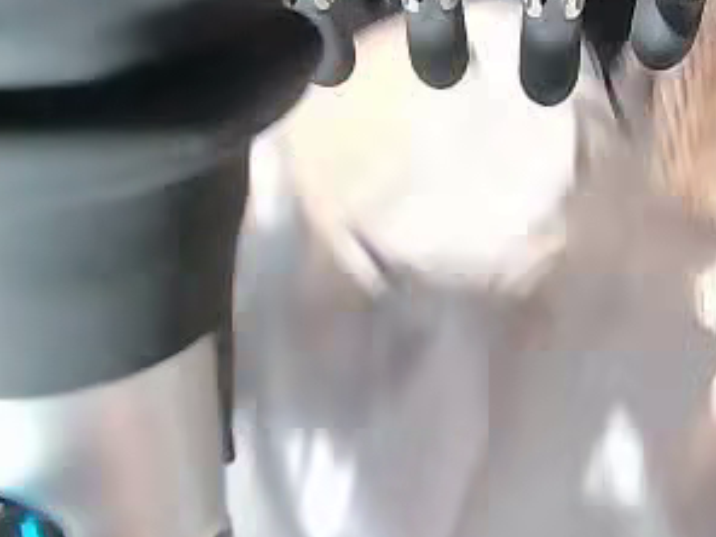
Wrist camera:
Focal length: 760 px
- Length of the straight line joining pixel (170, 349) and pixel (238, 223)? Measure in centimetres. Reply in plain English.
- It's about 1.3 cm.
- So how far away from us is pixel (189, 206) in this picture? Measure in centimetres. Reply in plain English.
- Close to 6.5 cm.
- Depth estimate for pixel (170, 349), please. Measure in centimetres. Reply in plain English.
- 7.2 cm or so.
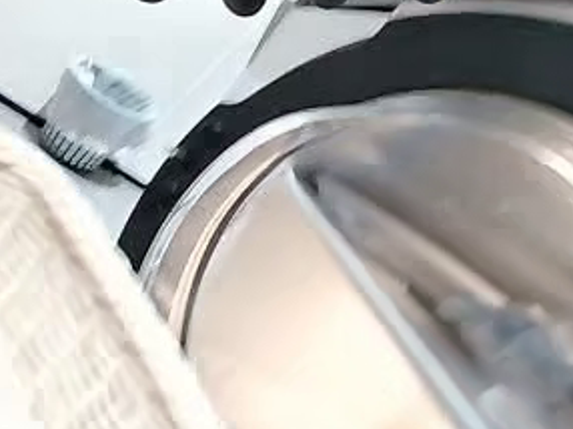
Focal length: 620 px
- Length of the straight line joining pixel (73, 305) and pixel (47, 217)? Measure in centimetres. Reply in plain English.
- It's about 4.9 cm.
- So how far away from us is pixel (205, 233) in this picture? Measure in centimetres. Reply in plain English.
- Close to 48.6 cm.
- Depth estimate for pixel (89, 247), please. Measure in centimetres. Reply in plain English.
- 29.3 cm or so.
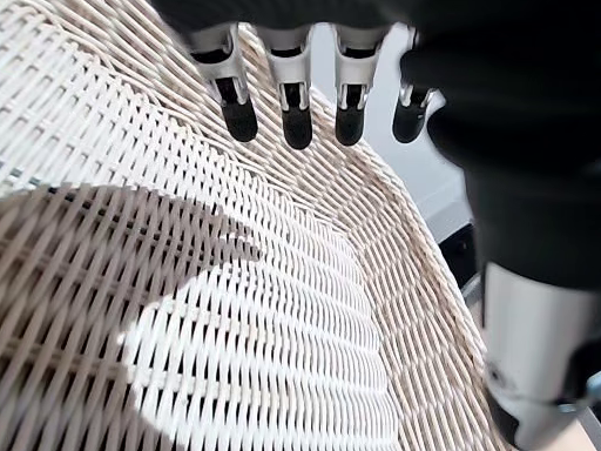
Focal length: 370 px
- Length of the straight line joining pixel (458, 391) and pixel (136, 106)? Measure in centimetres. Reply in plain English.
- It's about 23.9 cm.
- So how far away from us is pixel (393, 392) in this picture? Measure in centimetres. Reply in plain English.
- Close to 22.6 cm.
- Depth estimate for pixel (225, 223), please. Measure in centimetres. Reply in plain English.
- 19.5 cm or so.
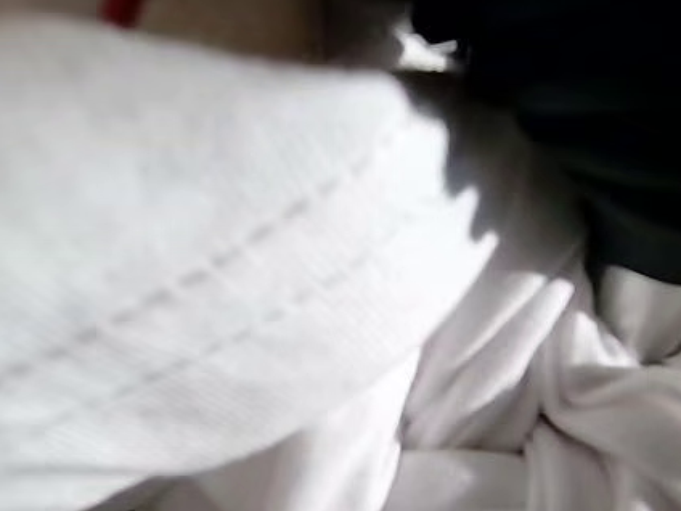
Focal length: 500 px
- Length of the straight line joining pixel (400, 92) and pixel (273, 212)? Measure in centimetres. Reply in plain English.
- It's about 2.2 cm.
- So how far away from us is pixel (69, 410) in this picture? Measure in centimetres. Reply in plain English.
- Close to 5.7 cm.
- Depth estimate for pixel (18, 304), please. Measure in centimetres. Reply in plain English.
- 5.1 cm or so.
